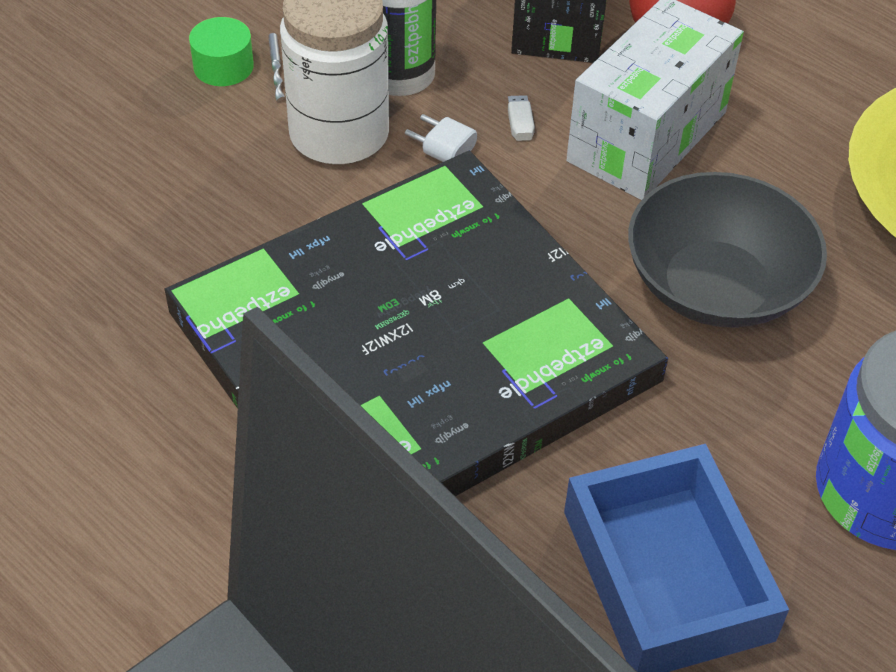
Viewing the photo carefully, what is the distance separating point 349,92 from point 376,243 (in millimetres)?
106

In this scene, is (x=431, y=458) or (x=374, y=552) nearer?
(x=374, y=552)

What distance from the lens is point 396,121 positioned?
1064mm

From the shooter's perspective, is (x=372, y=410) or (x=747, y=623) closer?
(x=747, y=623)

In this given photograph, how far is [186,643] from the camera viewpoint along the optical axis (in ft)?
2.59

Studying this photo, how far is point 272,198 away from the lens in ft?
3.32

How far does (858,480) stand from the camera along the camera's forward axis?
2.677ft

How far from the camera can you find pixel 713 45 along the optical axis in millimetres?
1007

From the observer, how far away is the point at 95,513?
2.796ft

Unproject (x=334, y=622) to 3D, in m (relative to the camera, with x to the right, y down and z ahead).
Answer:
(-0.054, 0.138, 0.714)

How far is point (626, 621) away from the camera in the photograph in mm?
783

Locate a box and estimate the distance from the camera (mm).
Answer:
(434, 320), 916 mm

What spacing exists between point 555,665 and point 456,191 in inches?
18.44

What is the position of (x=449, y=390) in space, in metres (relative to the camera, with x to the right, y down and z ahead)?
(0.001, 0.032, 0.882)

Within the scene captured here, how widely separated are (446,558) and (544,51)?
58.9 centimetres

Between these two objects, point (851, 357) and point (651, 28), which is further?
point (651, 28)

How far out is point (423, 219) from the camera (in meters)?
0.97

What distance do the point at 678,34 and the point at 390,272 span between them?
266mm
